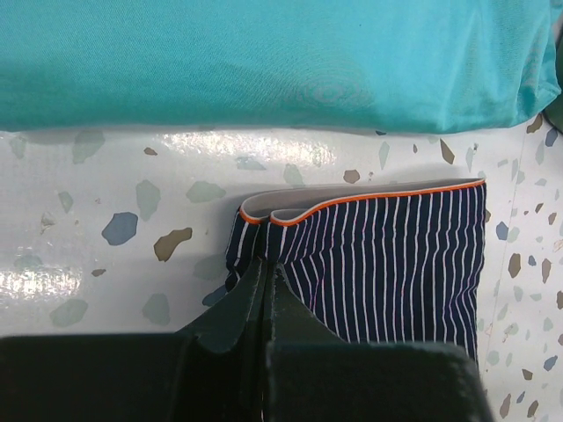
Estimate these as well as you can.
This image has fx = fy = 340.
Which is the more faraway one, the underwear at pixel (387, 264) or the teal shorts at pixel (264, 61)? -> The underwear.
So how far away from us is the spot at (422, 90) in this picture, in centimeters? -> It's roughly 16cm from the lens.
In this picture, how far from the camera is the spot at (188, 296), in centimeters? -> That's 16cm.
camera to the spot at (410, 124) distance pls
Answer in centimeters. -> About 17cm from the camera.
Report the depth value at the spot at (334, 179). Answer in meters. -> 0.18m, roughly.
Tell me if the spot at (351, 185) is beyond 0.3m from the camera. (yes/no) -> no
